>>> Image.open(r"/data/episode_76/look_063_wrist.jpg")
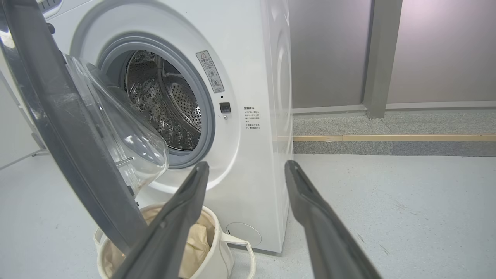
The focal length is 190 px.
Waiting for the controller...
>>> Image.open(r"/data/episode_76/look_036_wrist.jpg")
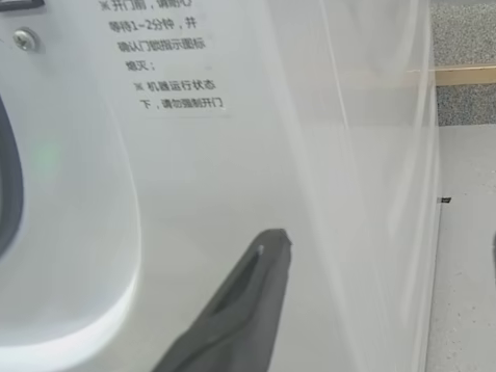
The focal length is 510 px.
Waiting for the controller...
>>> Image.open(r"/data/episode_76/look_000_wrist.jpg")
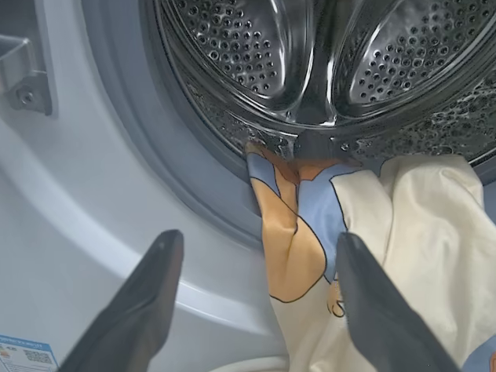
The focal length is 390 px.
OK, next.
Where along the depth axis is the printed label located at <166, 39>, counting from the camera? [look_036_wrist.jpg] 172 mm.
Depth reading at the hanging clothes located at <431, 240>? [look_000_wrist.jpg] 264 mm.
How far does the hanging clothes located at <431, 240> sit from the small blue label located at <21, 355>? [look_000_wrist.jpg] 426 mm.
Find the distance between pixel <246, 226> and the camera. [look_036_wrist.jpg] 219 mm.
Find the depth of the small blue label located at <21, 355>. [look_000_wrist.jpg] 418 mm.
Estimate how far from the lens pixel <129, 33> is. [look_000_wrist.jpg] 201 mm.
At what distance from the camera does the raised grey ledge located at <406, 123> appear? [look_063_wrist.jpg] 1029 mm.
